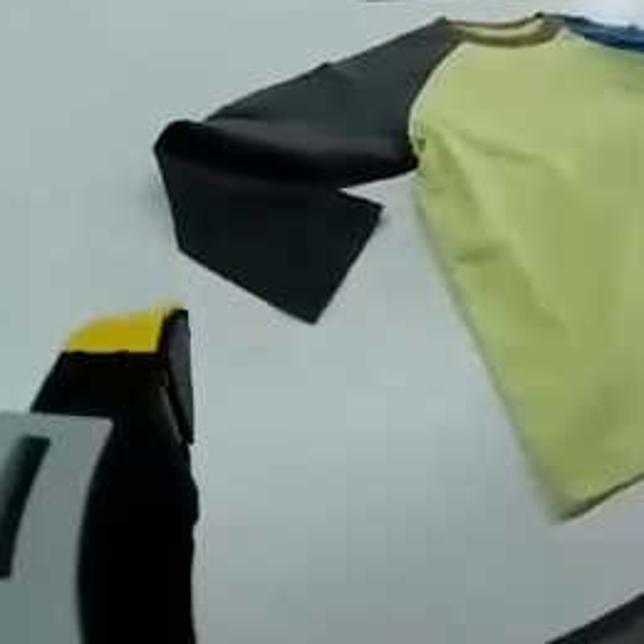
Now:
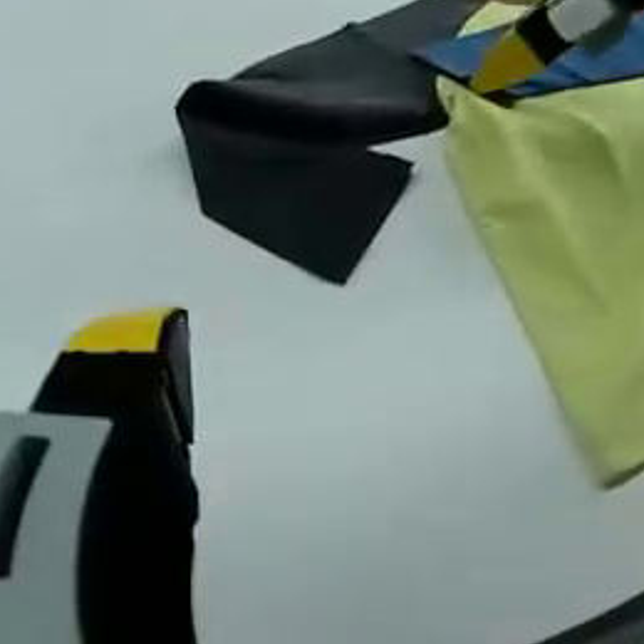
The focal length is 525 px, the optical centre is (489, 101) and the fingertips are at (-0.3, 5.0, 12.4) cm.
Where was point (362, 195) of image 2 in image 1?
[333, 237]
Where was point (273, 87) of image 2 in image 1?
[248, 128]
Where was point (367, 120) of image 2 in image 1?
[339, 162]
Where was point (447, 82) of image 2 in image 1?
[418, 125]
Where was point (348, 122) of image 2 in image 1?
[320, 164]
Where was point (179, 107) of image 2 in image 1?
[157, 146]
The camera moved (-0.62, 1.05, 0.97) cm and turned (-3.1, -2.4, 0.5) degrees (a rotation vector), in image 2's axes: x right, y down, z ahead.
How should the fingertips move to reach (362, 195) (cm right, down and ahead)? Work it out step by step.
Same point in image 1: (333, 237)
Lens distortion: too large to triangulate
Depth ≈ 27.3 cm
Right of the camera ≈ -6.8 cm
Down from the camera ≈ 5.0 cm
From the fingertips = (right, down, depth) − fingertips = (-6.8, 5.0, 27.3) − (-0.3, 5.0, 12.4) = (-6.5, 0.0, 14.9) cm
Would closing now pinch that exact spot? no
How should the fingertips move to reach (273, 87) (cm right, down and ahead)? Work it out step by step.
Same point in image 1: (248, 128)
Lens distortion: too large to triangulate
Depth ≈ 30.4 cm
Right of the camera ≈ -13.3 cm
Down from the camera ≈ -0.8 cm
From the fingertips = (right, down, depth) − fingertips = (-13.3, -0.8, 30.4) − (-0.3, 5.0, 12.4) = (-13.0, -5.8, 18.0) cm
Would closing now pinch that exact spot? no
